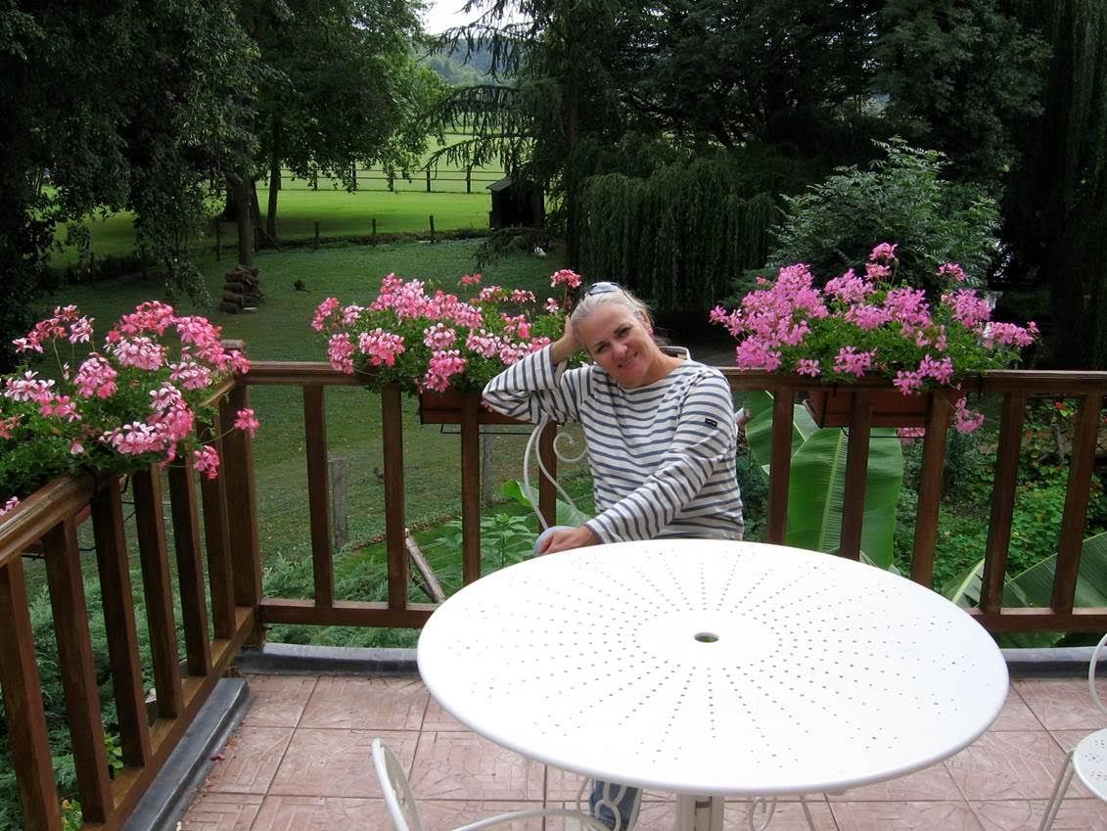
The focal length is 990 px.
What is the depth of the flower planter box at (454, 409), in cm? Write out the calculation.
Edges: (420, 423), (518, 423)
Real size ≈ 25.0 cm
Size in the image = 518 - 420 = 98 px
Distance from the camera = focal length × real size / size in the image = 990 × 25.0 / 98 = 252.6 cm
